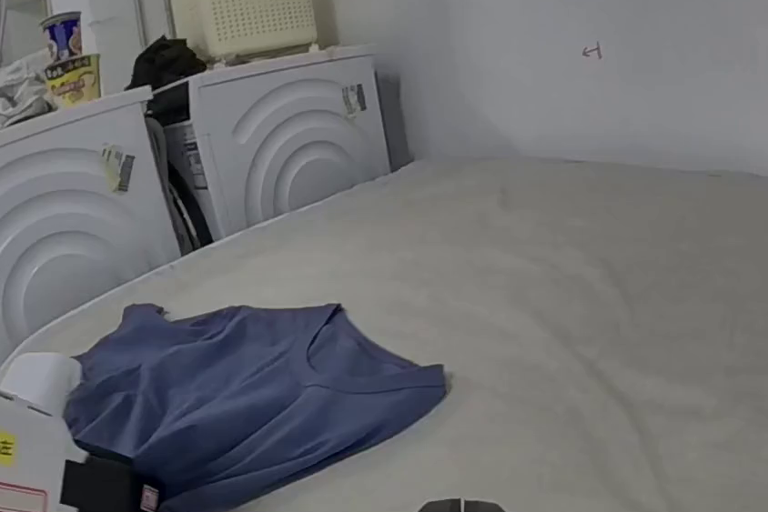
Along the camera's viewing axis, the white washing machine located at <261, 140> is 110.3 centimeters out.
